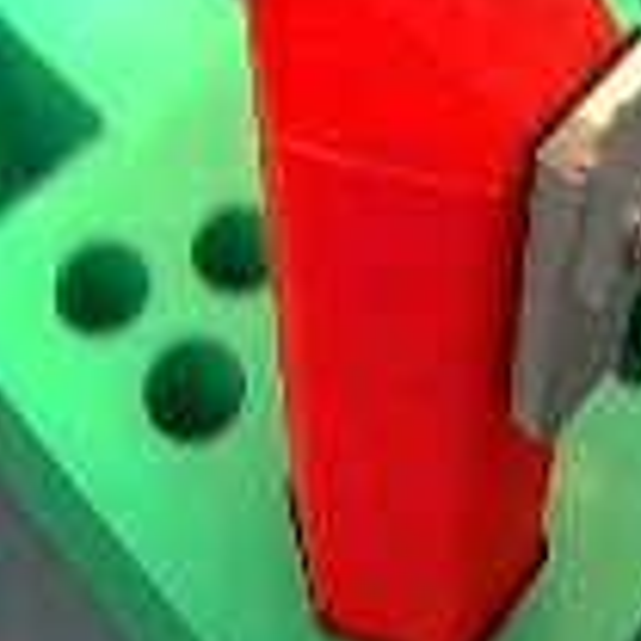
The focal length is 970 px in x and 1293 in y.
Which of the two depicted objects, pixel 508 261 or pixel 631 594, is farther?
pixel 631 594

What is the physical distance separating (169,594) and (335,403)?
0.192ft

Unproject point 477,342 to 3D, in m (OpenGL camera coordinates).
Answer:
(0.021, -0.002, -0.128)

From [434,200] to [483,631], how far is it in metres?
0.079

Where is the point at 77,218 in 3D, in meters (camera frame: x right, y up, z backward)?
(-0.056, 0.017, -0.230)

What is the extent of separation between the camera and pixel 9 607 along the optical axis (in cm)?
23.6

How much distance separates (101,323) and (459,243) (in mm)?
138

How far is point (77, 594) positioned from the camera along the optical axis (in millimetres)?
238

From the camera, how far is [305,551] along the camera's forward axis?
0.578 feet

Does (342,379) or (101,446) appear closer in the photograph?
(342,379)

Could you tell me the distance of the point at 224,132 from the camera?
0.801 feet

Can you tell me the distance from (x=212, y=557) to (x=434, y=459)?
0.061m

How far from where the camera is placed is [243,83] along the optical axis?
253 millimetres

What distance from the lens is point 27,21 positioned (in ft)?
0.870

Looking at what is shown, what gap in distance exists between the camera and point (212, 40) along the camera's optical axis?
0.262 m

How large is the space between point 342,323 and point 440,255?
1.8 centimetres

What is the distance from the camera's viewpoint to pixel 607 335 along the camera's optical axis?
0.130 meters

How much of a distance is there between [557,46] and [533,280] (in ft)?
0.076

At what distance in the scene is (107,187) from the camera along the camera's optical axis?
23.5 cm

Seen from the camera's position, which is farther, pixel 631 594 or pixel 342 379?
pixel 631 594

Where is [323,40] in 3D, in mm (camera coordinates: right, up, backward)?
(1, 28, -131)
